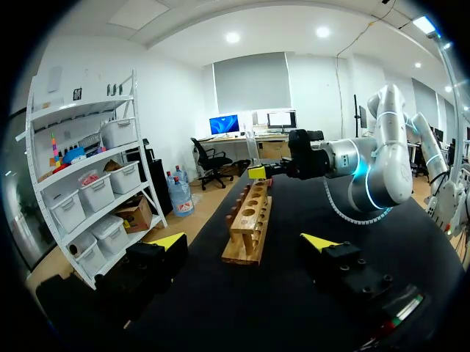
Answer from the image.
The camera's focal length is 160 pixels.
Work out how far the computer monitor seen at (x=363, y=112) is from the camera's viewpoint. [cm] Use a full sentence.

Looking through the camera, the computer monitor seen at (x=363, y=112) is about 159.3cm away.

